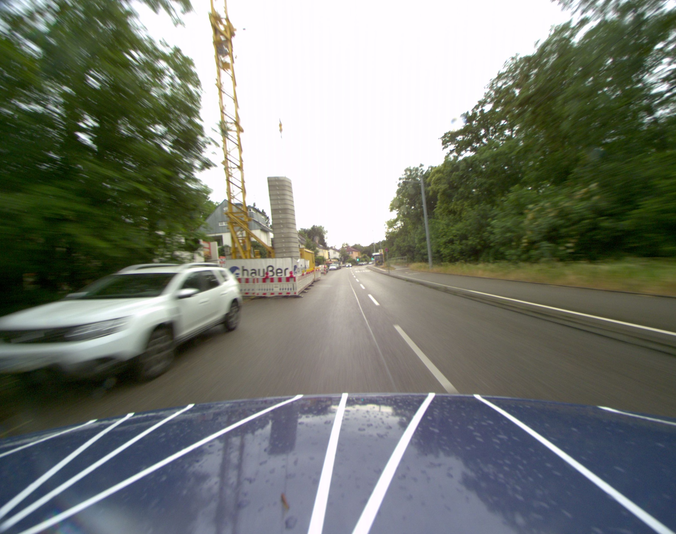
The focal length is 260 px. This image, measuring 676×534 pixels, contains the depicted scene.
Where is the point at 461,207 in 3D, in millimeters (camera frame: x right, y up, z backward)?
(11006, 5316, -22350)

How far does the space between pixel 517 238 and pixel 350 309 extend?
10.4 m

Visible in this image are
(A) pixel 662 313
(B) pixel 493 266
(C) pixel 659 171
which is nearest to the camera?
(A) pixel 662 313

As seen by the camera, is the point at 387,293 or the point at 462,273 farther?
the point at 462,273

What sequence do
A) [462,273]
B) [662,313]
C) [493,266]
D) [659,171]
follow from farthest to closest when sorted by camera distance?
[462,273] → [493,266] → [659,171] → [662,313]

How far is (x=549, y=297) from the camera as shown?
25.3ft

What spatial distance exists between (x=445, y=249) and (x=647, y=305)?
15999 mm

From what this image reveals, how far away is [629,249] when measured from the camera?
8.90 metres

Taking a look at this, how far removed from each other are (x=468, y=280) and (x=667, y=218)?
7231 mm

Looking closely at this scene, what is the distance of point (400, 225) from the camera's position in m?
66.6

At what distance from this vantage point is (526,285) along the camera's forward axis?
10235mm

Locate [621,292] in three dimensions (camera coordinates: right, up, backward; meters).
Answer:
(7.91, -0.71, -6.91)

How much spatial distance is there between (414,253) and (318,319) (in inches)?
1381

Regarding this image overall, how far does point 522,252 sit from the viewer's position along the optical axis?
42.0ft

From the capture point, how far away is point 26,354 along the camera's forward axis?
9.55 feet

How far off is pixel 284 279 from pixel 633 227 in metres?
13.2

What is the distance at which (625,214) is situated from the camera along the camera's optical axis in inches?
371

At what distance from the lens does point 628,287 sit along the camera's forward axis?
22.3 feet

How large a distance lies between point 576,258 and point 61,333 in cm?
1530

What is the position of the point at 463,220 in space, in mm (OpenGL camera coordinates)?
(11324, 4160, -22611)

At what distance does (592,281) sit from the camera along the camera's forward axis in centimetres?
801

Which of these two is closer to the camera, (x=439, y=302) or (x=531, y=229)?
(x=439, y=302)

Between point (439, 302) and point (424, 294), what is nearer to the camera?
point (439, 302)
